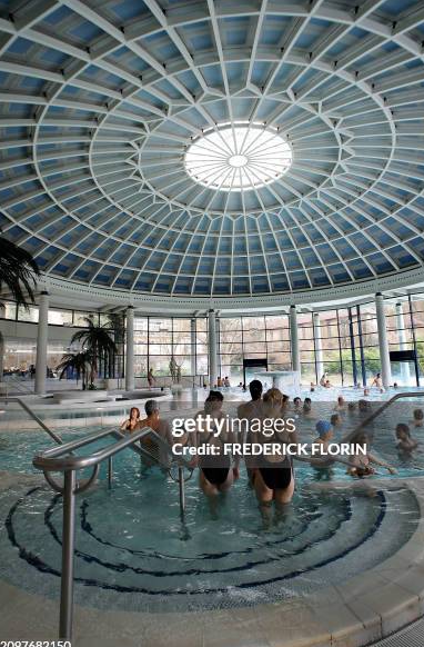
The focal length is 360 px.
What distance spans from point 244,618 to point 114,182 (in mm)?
20116

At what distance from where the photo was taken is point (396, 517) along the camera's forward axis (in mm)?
4552

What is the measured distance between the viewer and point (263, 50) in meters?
11.8

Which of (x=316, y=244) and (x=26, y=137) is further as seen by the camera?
(x=316, y=244)

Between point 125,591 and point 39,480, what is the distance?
3.59 m

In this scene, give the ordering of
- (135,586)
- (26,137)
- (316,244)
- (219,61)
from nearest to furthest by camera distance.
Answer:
(135,586) < (219,61) < (26,137) < (316,244)

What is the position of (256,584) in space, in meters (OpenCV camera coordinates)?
(0.41, 2.39, 3.34)

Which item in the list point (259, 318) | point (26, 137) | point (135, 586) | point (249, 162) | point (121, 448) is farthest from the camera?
point (259, 318)

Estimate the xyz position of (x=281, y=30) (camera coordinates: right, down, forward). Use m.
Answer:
(2.16, -9.11, 11.21)

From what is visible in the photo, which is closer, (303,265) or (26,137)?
(26,137)

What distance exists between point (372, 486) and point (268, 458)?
1960 millimetres

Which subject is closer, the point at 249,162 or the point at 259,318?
the point at 249,162

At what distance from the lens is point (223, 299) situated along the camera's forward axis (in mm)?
33511

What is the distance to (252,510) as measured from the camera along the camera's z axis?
16.9ft

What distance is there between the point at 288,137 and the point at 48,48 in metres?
10.5

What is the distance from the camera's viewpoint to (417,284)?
26.7m

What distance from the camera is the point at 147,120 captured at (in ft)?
48.1

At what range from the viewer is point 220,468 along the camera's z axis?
5678mm

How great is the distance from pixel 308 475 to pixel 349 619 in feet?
15.8

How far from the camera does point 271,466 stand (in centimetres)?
515

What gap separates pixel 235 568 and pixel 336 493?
2.70m

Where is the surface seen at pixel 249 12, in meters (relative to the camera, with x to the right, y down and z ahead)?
(1.01, -8.43, 9.78)

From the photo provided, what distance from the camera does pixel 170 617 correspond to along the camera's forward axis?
2.70 m
